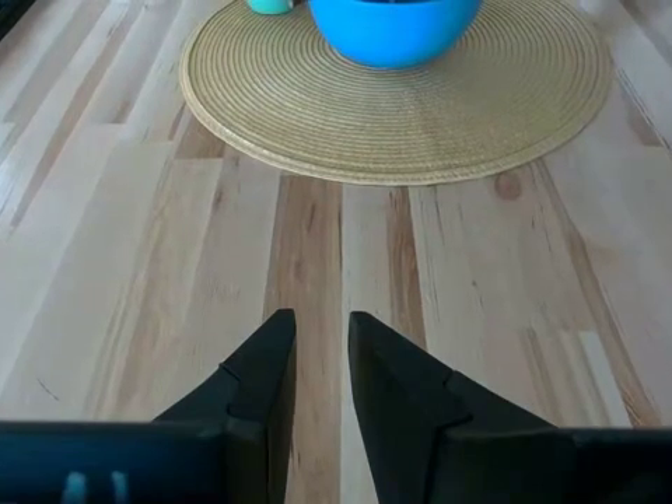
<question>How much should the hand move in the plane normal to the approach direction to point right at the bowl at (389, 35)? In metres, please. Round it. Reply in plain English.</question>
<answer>To center the bowl at (389, 35) on the tool axis, the gripper moves 0.07m to the right and 0.10m up.</answer>
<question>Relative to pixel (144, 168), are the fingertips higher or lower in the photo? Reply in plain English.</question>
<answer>In the photo, the fingertips appear lower than pixel (144, 168).</answer>
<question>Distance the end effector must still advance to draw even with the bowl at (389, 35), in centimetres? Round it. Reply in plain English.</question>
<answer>Along where the gripper points, the separation between its tips and the bowl at (389, 35) is 28cm.</answer>
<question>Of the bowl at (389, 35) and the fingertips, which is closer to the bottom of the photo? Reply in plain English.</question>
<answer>The fingertips are closer to the bottom edge than the bowl at (389, 35).</answer>
